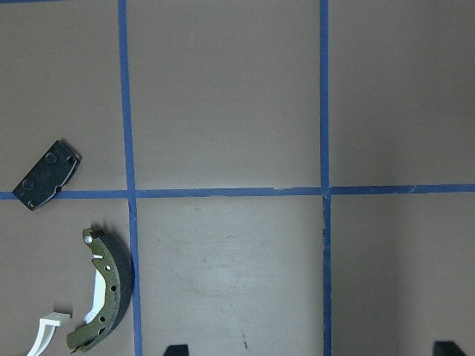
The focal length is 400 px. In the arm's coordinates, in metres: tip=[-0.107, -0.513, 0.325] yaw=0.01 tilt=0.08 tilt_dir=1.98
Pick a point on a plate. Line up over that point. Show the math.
Plate: at (48, 175)
Going straight down, the gripper lands at: (298, 243)
Error right in the image ≈ -0.301 m
Error up in the image ≈ 0.089 m
Image right, in the arm's axes = (cos(yaw), sin(yaw)) = (cos(0.01), sin(0.01)) = (1.000, 0.010)
Image up, in the arm's axes = (-sin(yaw), cos(yaw)) = (-0.010, 1.000)
Move = error right * image right + error up * image up = -0.301 * (1.000, 0.010) + 0.089 * (-0.010, 1.000) = (-0.302, 0.086) m
Target = tip + move = (-0.107, -0.513) + (-0.302, 0.086) = (-0.409, -0.427) m
Distance to move = sqrt((-0.302)^2 + 0.086^2) = 0.314 m
Lined up to begin with (within 0.02 m)? 0.314 >= 0.02, so no
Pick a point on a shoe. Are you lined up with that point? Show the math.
Shoe: at (108, 288)
Going straight down, the gripper lands at: (298, 243)
Error right in the image ≈ -0.229 m
Error up in the image ≈ -0.048 m
Image right, in the arm's axes = (cos(yaw), sin(yaw)) = (cos(0.01), sin(0.01)) = (1.000, 0.010)
Image up, in the arm's axes = (-sin(yaw), cos(yaw)) = (-0.010, 1.000)
Move = error right * image right + error up * image up = -0.229 * (1.000, 0.010) + (-0.048) * (-0.010, 1.000) = (-0.229, -0.050) m
Target = tip + move = (-0.107, -0.513) + (-0.229, -0.050) = (-0.336, -0.563) m
Distance to move = sqrt((-0.229)^2 + (-0.050)^2) = 0.234 m
Lined up (within 0.02 m)? 0.234 >= 0.02, so no
